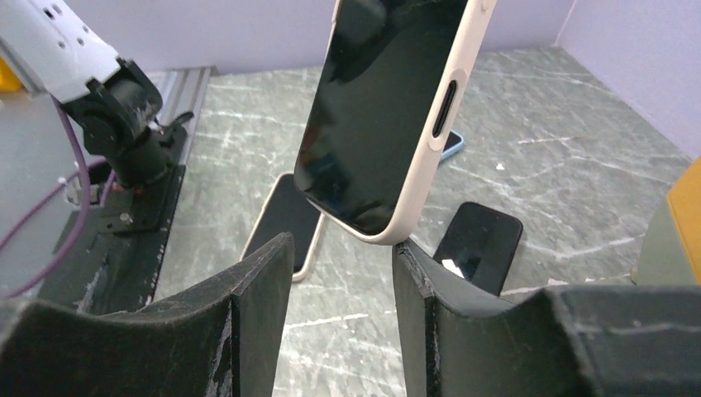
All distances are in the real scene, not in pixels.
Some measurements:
**Question:** How far would I have to move to get from point column 248, row 170 to point column 364, row 314 in a straight line?
**Answer:** Approx. 26.2 centimeters.

**Question:** Point column 252, row 55 and point column 310, row 23: distance?
**Answer:** Approx. 12.9 centimeters.

**Question:** Is point column 678, row 60 nearer the camera than point column 252, row 55, or is it the reverse?
**Answer:** Point column 678, row 60.

**Question:** Can you measure point column 678, row 60 to point column 95, row 88?
**Answer:** Approx. 74.6 centimeters.

**Question:** Compute the depth of point column 364, row 314 in camera coordinates.
**Answer:** Approx. 35.5 centimeters.

**Question:** how far behind point column 95, row 88, depth-wise, is point column 248, row 170?
**Answer:** Approx. 14.3 centimeters.

